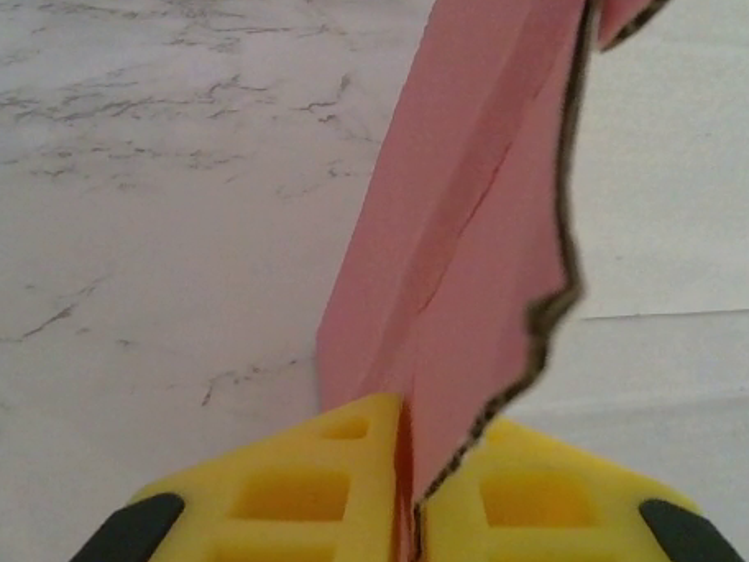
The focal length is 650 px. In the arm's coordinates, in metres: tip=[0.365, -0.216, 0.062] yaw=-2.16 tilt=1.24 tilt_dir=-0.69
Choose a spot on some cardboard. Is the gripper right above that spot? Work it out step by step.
Cardboard: at (457, 285)
Going straight down, the gripper lands at: (411, 432)
Gap right in the picture: about -0.004 m
Gap up in the picture: about 0.004 m
Picture right, in the arm's axes = (cos(yaw), sin(yaw)) = (cos(-2.16), sin(-2.16)) = (-0.556, -0.831)
Picture up, in the arm's axes = (-sin(yaw), cos(yaw)) = (0.831, -0.556)
Move = gap right * picture right + gap up * picture up = -0.004 * (-0.556, -0.831) + 0.004 * (0.831, -0.556) = (0.006, 0.001) m
Goal = tip + move = (0.365, -0.216) + (0.006, 0.001) = (0.371, -0.215) m
Length of the move = sqrt(0.006^2 + 0.001^2) = 0.006 m
Lined up (within 0.02 m)? 0.006 < 0.02, so yes
